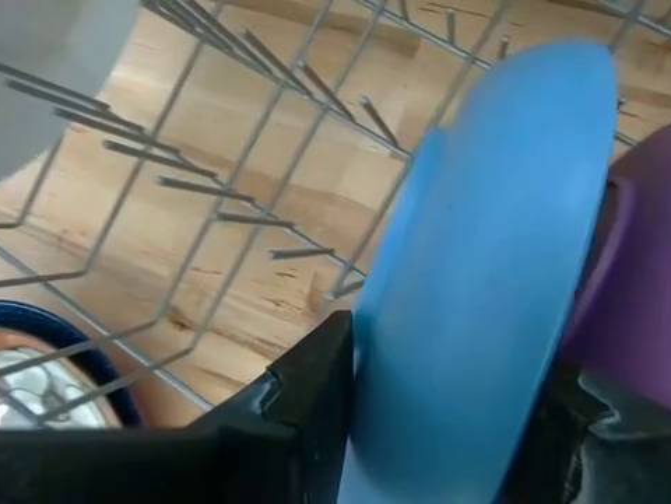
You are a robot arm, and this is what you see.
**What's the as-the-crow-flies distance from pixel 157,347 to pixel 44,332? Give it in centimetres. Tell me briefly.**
I'd say 7.7 cm.

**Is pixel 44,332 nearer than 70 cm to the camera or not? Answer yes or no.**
Yes.

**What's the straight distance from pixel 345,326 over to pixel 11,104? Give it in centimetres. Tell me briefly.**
I get 27.7 cm.

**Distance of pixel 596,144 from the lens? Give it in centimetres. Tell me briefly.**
7.4 cm.

